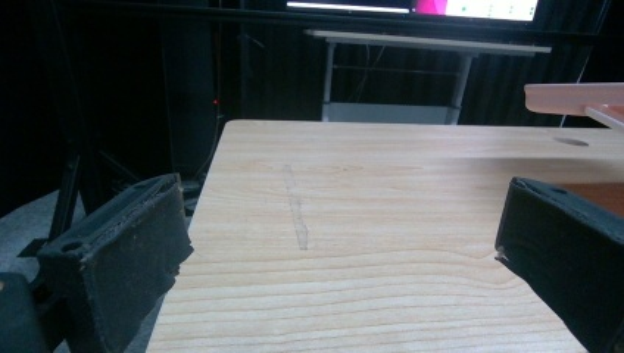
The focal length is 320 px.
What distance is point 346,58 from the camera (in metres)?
1.253

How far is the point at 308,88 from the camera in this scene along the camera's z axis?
4.119 feet

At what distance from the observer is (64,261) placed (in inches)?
2.18

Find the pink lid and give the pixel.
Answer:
(577, 100)
